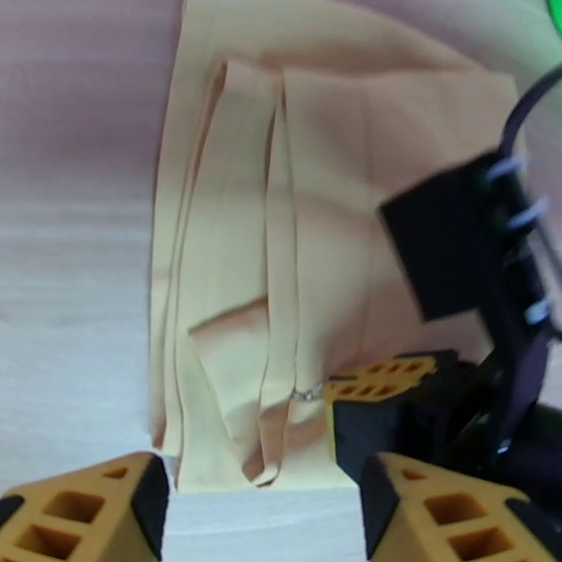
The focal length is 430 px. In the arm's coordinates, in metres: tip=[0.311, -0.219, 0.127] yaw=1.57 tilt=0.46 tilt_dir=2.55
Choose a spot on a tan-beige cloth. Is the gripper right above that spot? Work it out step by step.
Tan-beige cloth: at (312, 107)
Going straight down, the gripper lands at: (198, 340)
Error right in the image ≈ 0.059 m
Error up in the image ≈ 0.117 m
Image right, in the arm's axes = (cos(yaw), sin(yaw)) = (cos(1.57), sin(1.57)) = (0.001, 1.000)
Image up, in the arm's axes = (-sin(yaw), cos(yaw)) = (-1.000, 0.001)
Move = error right · image right + error up · image up = 0.059 · (0.001, 1.000) + 0.117 · (-1.000, 0.001) = (-0.117, 0.059) m
Goal = tip + move = (0.311, -0.219) + (-0.117, 0.059) = (0.194, -0.160) m
Length of the move = √((-0.117)² + 0.059²) = 0.131 m
Lined up (within 0.02 m)? 0.131 ≥ 0.02, so no
